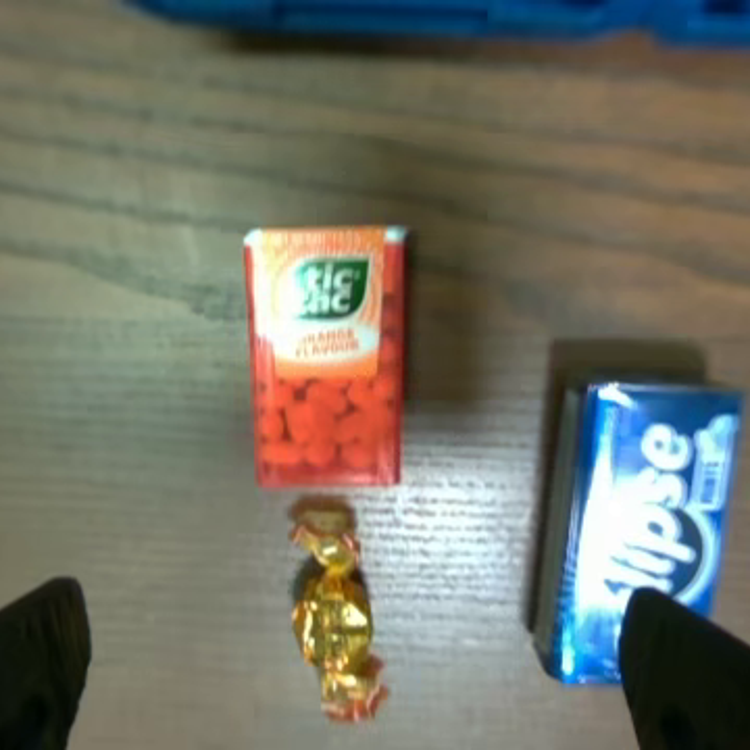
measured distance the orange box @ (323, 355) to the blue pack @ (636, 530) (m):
0.084
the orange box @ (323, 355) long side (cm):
6.3
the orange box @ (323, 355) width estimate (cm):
3.7
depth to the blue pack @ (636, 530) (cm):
15.8
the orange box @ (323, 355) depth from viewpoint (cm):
16.1
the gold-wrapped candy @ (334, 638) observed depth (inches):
7.0
